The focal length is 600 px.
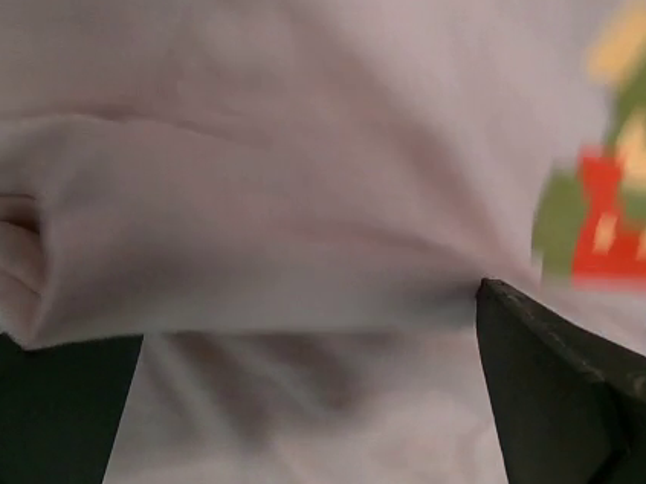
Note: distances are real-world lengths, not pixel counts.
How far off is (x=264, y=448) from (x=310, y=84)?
11.5 centimetres

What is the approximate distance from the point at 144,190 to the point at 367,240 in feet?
0.188

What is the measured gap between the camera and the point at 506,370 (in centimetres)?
12.4

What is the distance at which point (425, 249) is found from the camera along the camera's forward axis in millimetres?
162

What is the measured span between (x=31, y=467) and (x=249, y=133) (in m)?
0.083

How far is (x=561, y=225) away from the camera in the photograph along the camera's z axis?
0.185 metres

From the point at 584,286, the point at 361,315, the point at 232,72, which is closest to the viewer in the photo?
the point at 232,72

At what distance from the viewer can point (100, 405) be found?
4.94 inches

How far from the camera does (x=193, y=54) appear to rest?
13.2 cm

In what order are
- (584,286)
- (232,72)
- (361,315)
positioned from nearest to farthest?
(232,72)
(361,315)
(584,286)

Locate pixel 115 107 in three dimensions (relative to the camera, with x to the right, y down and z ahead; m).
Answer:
(-0.046, -0.030, 0.133)

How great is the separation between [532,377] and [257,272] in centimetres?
6.7

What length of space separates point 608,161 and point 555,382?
0.109 meters

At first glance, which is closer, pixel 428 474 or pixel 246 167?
pixel 246 167

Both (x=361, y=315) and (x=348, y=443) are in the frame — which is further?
(x=348, y=443)

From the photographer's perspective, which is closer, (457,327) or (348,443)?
(457,327)

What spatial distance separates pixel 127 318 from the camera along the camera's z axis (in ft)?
0.444

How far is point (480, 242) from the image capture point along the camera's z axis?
173mm

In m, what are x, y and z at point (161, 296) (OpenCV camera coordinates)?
(-0.037, 0.012, 0.137)

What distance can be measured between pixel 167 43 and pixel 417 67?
6.1 centimetres

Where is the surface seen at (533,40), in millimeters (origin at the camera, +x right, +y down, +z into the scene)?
(57, -55, 160)

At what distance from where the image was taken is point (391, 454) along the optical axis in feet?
0.670

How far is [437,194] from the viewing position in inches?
6.48
